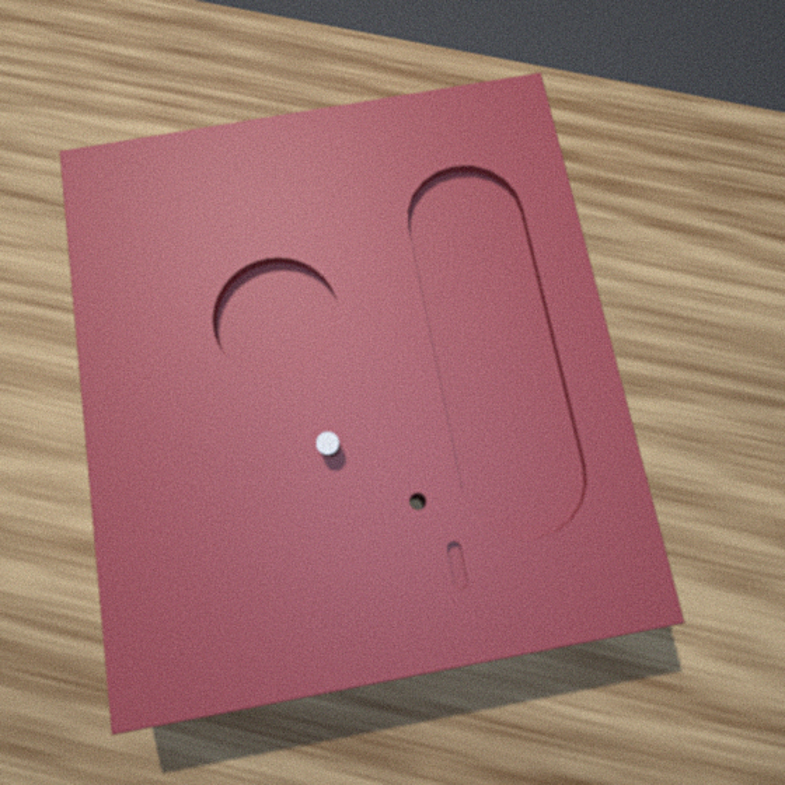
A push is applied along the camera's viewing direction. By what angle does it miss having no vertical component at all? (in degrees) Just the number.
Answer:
77
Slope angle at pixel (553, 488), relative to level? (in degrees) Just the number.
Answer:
0
